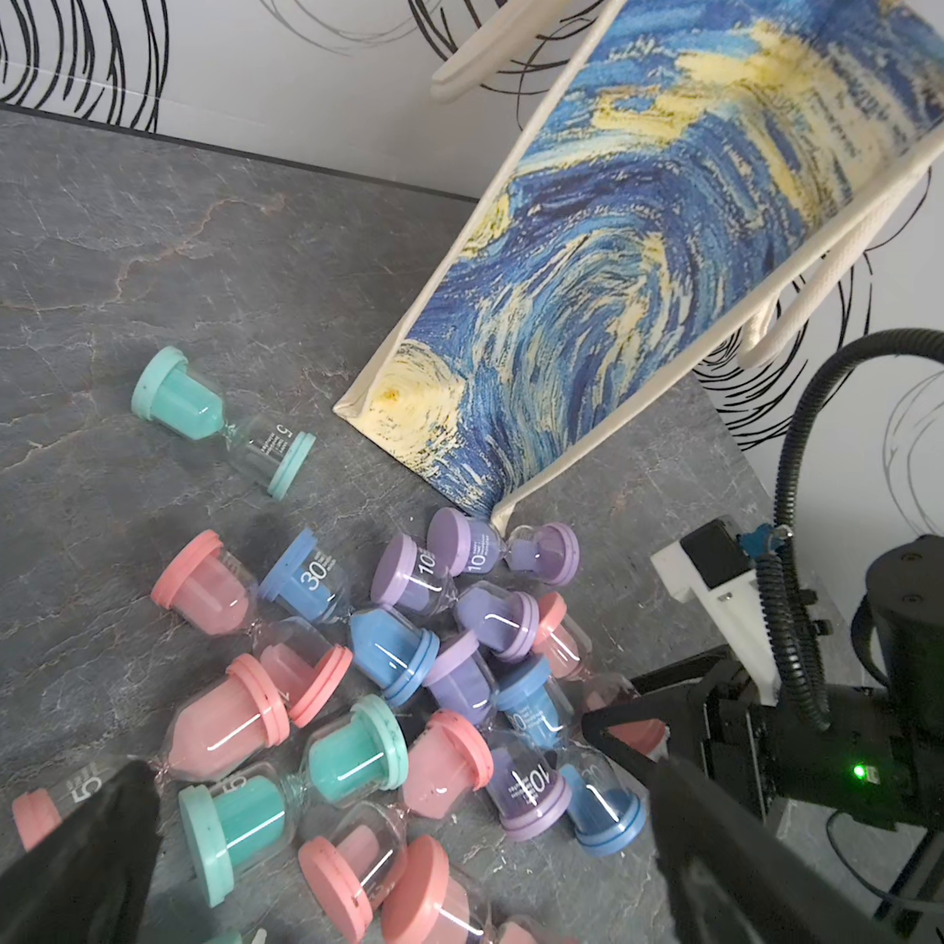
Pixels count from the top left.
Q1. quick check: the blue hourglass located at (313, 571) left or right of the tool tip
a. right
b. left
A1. b.

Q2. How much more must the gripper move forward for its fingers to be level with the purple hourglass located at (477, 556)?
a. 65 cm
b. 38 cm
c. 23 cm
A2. c.

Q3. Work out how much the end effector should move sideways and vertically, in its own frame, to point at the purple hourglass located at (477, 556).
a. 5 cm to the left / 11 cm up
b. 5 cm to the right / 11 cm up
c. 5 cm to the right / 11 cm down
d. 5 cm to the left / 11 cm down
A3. c.

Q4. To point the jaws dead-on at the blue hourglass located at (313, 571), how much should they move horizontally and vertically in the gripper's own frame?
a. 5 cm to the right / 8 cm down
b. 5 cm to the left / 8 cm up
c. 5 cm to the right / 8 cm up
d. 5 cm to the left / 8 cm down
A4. d.

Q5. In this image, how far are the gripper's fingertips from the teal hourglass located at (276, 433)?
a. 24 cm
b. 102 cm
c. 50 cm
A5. a.

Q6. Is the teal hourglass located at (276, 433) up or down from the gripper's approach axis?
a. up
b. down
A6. b.

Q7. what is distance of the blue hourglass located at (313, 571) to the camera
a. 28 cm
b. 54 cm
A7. a.

